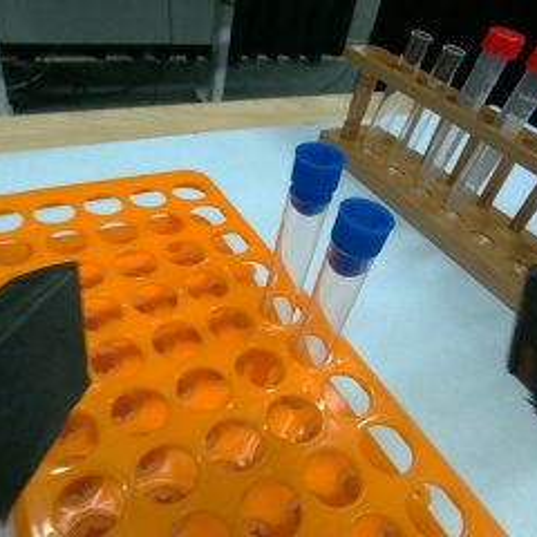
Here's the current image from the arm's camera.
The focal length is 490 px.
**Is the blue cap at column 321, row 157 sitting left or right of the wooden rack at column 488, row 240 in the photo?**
left

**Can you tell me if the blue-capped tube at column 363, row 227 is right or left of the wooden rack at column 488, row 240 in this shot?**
left

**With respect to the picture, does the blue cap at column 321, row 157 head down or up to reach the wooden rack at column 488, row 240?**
down

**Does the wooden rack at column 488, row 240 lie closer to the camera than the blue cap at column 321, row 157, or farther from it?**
farther

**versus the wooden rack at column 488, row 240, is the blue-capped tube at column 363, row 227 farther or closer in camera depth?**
closer

